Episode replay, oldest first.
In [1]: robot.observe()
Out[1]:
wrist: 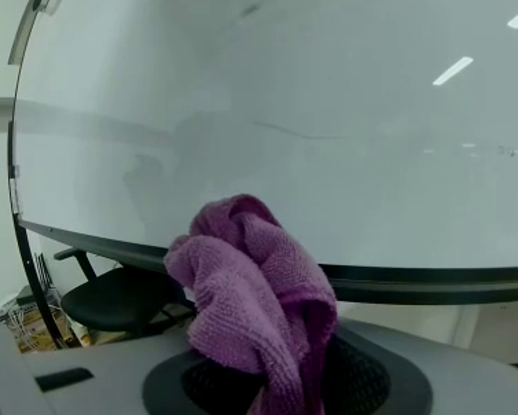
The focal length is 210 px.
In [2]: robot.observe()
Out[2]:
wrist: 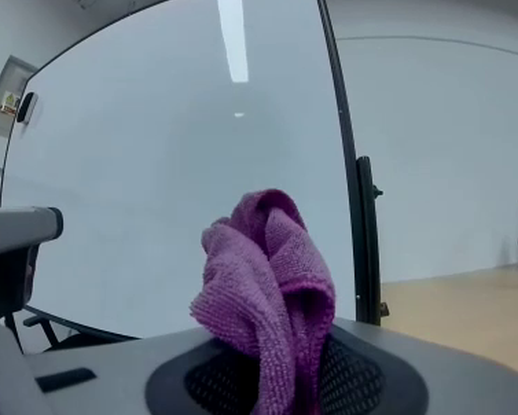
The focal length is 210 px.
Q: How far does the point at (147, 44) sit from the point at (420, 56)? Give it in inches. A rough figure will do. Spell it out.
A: fifty-four inches
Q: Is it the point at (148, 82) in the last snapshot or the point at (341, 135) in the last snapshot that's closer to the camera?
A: the point at (341, 135) in the last snapshot
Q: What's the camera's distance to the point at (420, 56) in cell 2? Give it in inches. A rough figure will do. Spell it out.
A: thirty-three inches
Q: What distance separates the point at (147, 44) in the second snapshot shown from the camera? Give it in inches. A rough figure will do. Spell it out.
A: seventeen inches
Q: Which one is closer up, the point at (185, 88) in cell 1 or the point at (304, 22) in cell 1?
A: the point at (304, 22) in cell 1
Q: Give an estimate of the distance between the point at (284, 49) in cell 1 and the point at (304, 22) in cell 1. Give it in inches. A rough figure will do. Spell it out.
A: three inches
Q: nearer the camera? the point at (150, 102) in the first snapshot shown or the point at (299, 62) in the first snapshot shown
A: the point at (299, 62) in the first snapshot shown
